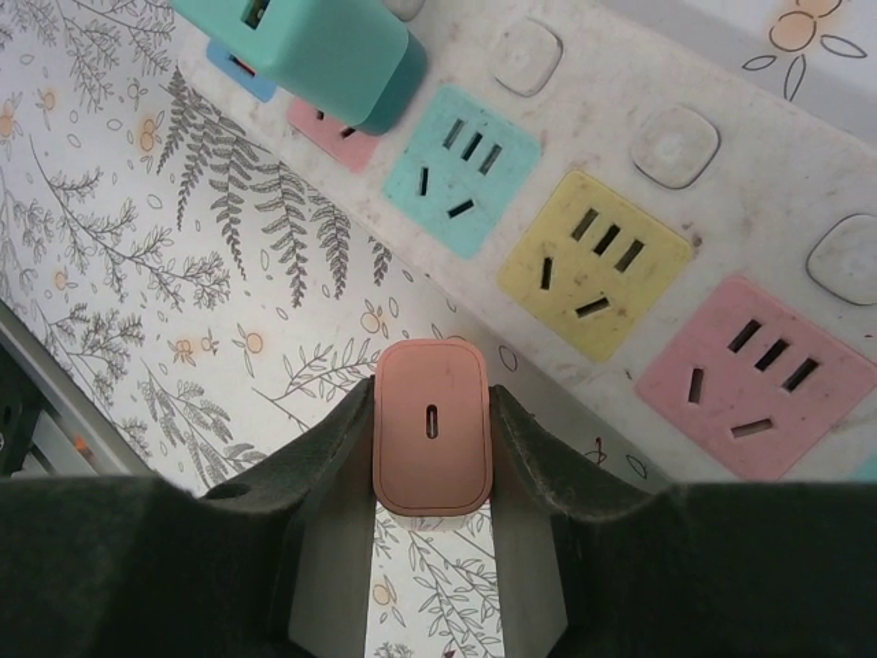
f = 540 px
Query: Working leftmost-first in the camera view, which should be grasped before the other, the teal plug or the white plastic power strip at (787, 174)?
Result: the teal plug
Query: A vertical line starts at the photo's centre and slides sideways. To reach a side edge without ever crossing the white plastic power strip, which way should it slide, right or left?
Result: left
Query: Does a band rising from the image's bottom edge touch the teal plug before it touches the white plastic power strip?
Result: no
